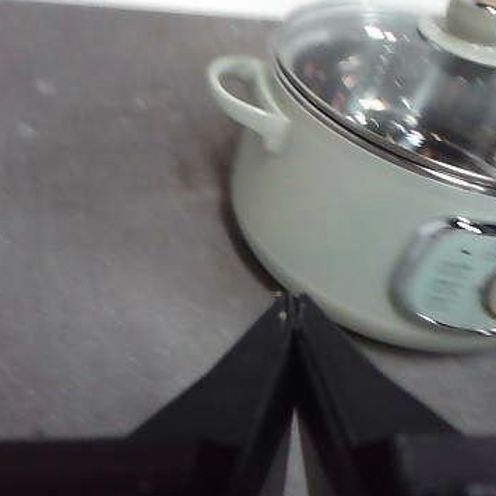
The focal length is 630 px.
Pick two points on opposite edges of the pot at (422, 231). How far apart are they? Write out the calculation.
Real span ≈ 24.3 cm
Edges: (408, 10), (471, 350)
Span in the image = sqrt((471 - 408)^2 + (350 - 10)^2) = 346 px
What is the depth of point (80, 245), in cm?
40.4
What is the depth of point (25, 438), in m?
0.298
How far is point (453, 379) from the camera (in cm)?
38.9
